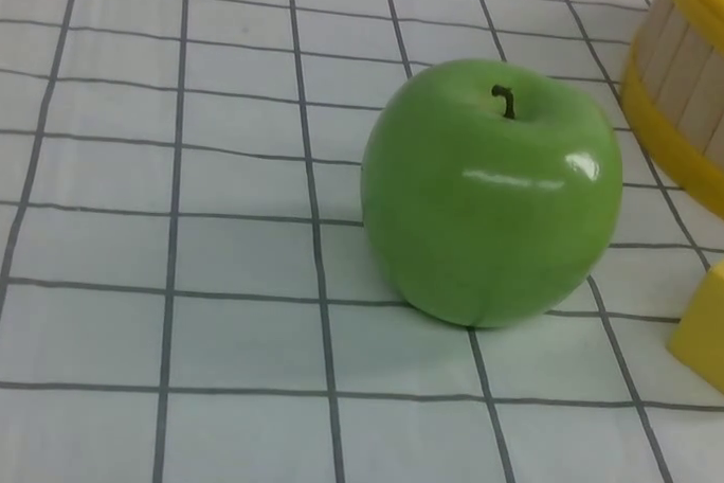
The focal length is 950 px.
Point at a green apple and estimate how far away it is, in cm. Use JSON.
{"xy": [490, 167], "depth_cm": 26.0}
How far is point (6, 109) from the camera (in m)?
0.343
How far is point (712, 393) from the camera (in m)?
0.302
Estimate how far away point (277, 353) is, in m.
0.283
